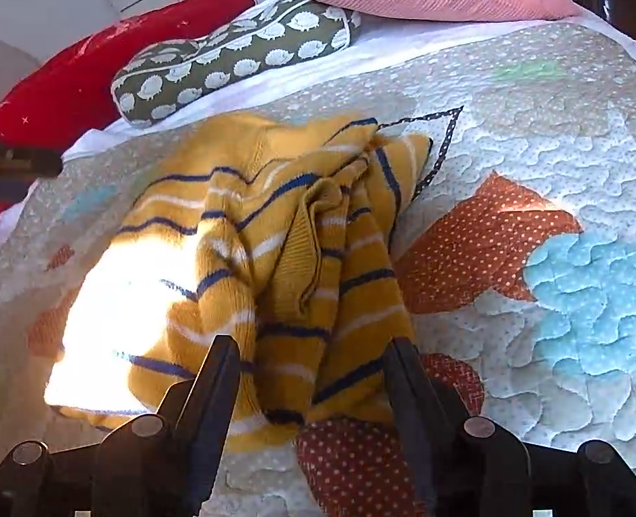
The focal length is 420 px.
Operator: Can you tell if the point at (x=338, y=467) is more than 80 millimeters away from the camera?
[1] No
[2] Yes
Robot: 2
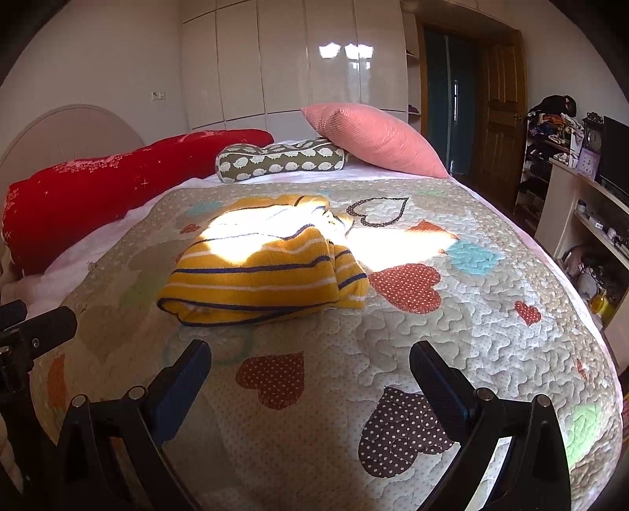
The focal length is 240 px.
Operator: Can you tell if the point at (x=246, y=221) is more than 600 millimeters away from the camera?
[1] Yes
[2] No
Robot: 2
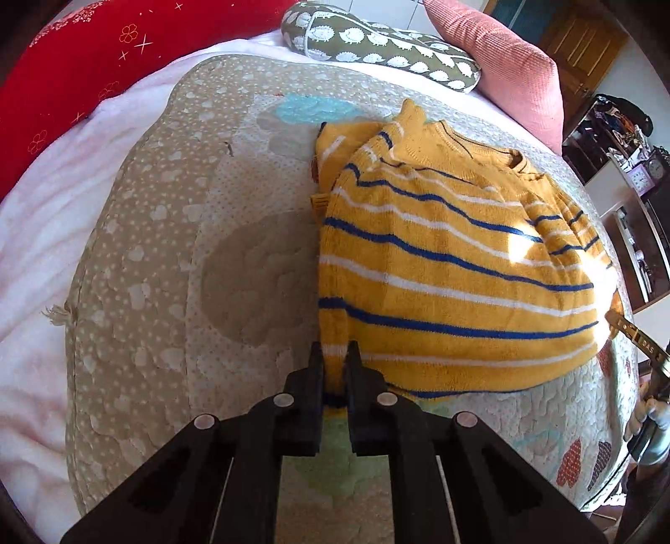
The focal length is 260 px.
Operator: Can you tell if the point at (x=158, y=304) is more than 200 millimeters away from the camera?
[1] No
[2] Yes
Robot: 1
